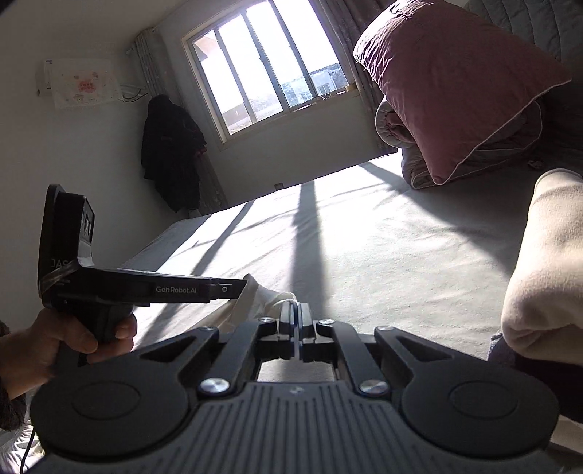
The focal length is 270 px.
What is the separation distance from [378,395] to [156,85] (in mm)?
3137

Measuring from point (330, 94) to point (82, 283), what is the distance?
2.454 m

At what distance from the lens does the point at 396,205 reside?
0.622m

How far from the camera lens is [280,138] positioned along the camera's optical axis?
2.373m

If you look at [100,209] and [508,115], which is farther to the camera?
[100,209]

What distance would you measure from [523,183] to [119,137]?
2.799 metres

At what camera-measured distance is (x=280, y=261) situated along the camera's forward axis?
595 mm

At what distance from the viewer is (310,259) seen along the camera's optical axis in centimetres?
54.6

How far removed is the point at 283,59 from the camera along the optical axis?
2159 millimetres

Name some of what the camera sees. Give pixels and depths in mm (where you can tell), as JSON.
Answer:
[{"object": "white garment", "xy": [262, 295]}, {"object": "dark coat", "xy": [171, 153], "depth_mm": 2213}]

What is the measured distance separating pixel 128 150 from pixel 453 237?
8.762 ft

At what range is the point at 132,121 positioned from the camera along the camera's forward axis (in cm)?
216.3

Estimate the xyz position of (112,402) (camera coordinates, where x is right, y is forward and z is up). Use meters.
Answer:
(-0.040, 0.042, -0.035)

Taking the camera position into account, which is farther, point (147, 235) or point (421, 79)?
point (147, 235)

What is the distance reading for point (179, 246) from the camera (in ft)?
3.973

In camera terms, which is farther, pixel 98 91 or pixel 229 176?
pixel 229 176

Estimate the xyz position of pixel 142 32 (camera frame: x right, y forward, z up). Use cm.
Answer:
(-167.9, 195.1, 232.4)

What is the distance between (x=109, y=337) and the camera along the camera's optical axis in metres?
0.175
